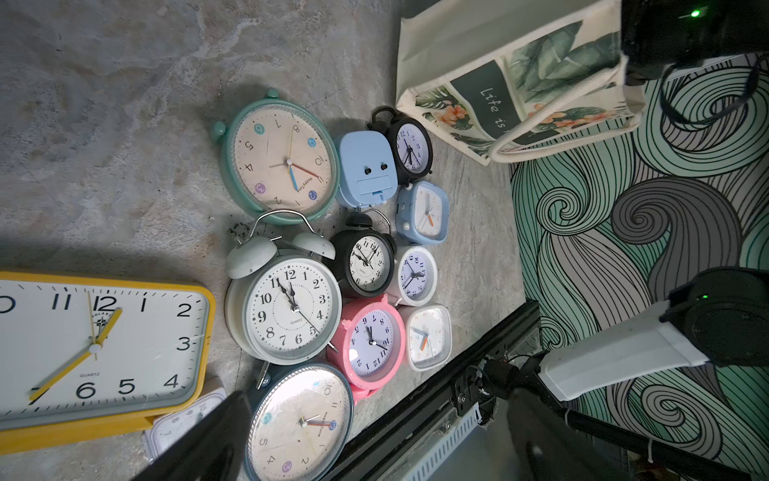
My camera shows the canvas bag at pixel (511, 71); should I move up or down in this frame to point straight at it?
Up.
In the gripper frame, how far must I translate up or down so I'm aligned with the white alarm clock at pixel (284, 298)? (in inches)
Down by 3.2 in.
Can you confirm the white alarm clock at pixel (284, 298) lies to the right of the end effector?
Nope.
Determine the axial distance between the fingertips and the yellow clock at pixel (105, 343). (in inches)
3.5 in.
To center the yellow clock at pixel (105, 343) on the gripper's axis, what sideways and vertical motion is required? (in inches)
Left by 8.2 in; down by 2.6 in.
